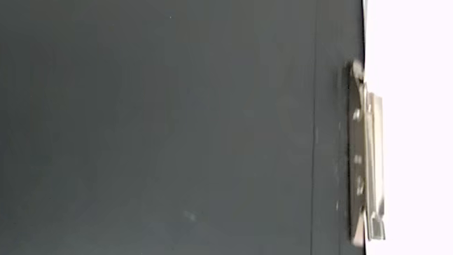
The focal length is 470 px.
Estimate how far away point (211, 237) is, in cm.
20.9
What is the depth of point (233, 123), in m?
0.227
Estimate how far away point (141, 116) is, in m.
0.198
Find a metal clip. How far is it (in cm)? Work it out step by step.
Pixel: (366, 106)
Edges: (363, 73), (367, 239)
Span in pixels = sqrt((367 - 363)^2 + (239 - 73)^2) = 166 px
True span ≈ 9.1 cm
Depth = focal length * true span / span in pixels = 470 * 9.1 / 166 = 25.8 cm
